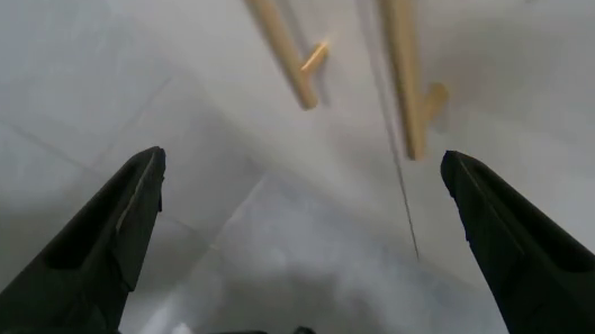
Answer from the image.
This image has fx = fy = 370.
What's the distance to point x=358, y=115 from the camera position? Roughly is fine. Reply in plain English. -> Around 281mm.
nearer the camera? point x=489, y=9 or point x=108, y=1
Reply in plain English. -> The nearer one is point x=489, y=9.
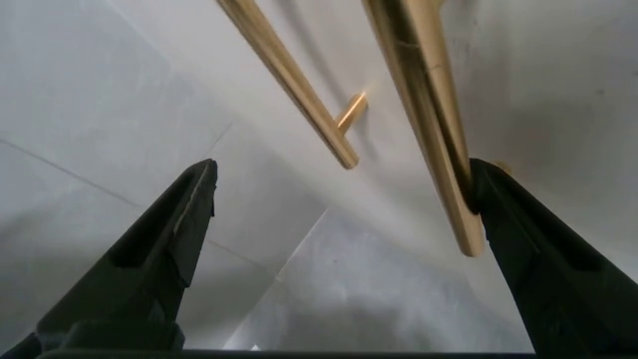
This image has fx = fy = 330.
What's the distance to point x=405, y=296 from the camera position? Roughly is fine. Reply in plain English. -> Around 679mm.
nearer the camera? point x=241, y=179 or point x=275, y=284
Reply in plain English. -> The nearer one is point x=241, y=179.
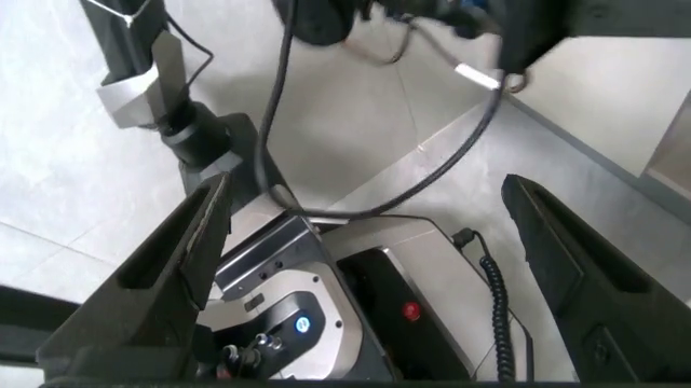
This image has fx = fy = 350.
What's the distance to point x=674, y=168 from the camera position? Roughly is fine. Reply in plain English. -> Around 612mm.
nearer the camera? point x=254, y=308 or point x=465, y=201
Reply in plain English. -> The nearer one is point x=254, y=308.
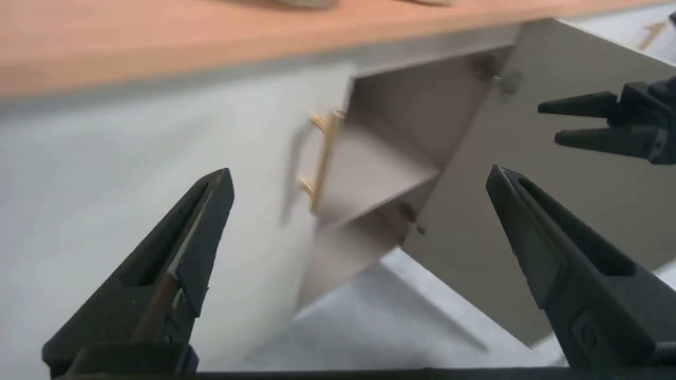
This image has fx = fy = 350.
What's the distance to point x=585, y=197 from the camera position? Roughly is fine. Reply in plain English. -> Around 596mm.
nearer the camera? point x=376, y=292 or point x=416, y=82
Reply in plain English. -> The nearer one is point x=416, y=82.
